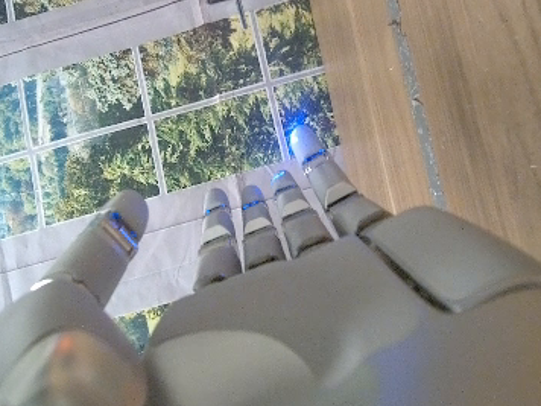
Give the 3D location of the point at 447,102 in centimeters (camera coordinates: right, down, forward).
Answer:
(11.3, -6.0, 22.3)

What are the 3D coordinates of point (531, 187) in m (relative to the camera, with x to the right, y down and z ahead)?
(0.124, -0.007, 0.170)

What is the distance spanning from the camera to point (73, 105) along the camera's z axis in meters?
0.52

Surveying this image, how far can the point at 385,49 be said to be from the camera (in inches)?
11.68

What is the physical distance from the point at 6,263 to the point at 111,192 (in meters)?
0.19

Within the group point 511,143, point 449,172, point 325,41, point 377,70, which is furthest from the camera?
point 325,41

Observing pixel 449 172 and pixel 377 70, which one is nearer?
pixel 449 172

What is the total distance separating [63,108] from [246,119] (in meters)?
0.30

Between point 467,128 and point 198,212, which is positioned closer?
point 467,128

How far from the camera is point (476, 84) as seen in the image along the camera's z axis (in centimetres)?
19.2

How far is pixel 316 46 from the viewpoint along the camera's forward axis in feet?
1.73

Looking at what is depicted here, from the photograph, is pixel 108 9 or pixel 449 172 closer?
pixel 449 172

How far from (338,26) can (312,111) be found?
0.443ft

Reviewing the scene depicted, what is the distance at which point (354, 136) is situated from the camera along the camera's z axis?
17.21 inches

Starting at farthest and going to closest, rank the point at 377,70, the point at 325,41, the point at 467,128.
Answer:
the point at 325,41, the point at 377,70, the point at 467,128

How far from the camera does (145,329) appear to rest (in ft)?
1.65

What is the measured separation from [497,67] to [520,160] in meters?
0.04

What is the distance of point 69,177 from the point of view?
0.51 m

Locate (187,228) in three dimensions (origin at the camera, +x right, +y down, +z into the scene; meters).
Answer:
(-0.126, 0.035, 0.511)

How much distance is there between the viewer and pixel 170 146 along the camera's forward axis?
0.52 meters

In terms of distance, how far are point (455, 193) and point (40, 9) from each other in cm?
65.7

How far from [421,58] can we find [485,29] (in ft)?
0.22

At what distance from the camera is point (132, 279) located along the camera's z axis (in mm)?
506
